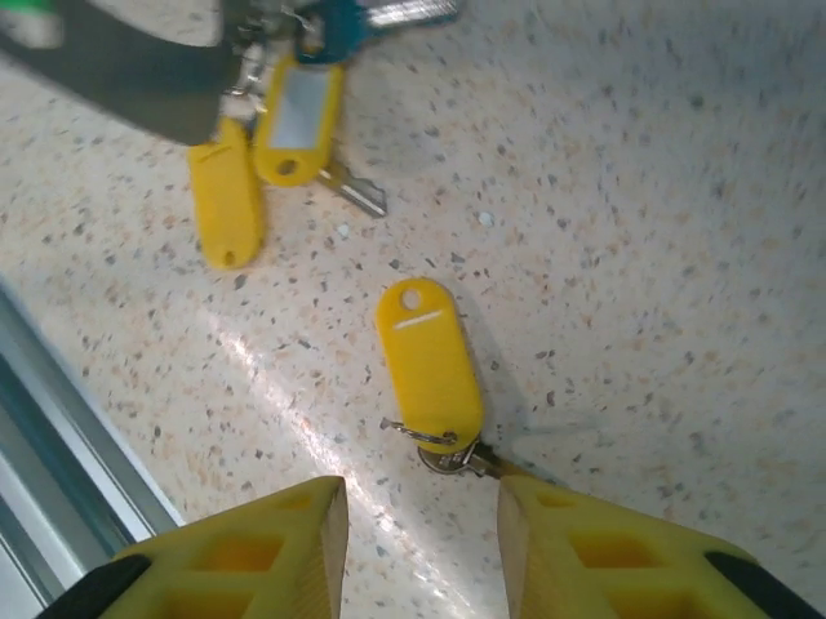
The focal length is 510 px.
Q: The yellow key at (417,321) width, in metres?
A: 0.022
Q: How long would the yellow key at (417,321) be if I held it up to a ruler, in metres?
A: 0.048
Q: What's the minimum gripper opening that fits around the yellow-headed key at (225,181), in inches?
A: 0.8
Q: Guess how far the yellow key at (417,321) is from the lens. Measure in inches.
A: 5.5
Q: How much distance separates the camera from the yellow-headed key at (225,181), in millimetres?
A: 153
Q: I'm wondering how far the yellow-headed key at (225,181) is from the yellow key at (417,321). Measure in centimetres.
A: 7.3
